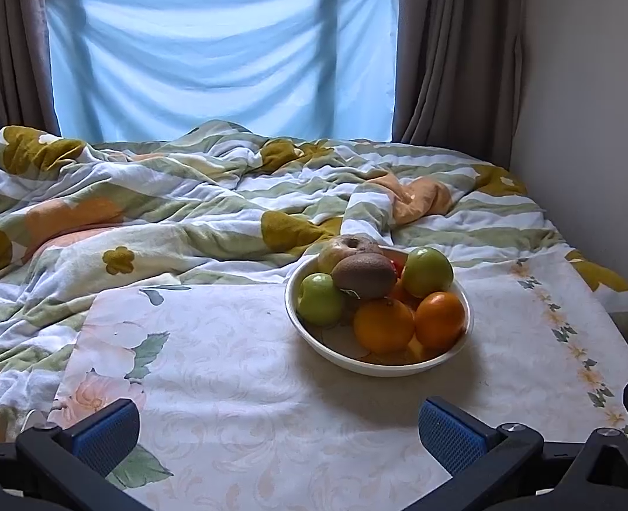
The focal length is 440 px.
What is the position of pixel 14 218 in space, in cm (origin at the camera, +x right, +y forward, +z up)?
(-68.3, 83.5, 10.6)

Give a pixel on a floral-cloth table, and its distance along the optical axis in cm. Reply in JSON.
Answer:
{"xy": [231, 410], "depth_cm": 36.1}

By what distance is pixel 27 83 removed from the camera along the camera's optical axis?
3.925 feet

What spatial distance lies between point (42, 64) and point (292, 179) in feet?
3.17

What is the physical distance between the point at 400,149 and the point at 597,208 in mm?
653

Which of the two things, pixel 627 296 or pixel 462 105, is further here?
pixel 462 105

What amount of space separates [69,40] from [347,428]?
1640 millimetres

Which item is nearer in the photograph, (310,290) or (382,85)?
(310,290)

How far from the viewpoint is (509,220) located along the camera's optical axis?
1027 mm

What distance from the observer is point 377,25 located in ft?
4.77

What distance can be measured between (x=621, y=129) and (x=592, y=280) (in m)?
0.51

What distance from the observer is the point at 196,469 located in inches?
12.17

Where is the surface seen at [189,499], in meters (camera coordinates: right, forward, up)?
(-0.093, 0.286, -0.185)

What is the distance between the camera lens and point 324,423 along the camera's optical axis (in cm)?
35.5

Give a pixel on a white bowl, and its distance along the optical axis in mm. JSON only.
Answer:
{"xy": [382, 369], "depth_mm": 367}

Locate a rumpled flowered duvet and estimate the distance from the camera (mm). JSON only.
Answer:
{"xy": [103, 222], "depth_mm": 917}

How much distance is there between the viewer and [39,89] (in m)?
1.23

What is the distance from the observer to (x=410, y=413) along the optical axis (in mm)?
366

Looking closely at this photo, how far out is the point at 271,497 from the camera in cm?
29.4

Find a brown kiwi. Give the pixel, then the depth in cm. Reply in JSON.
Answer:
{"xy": [364, 276], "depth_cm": 40.0}
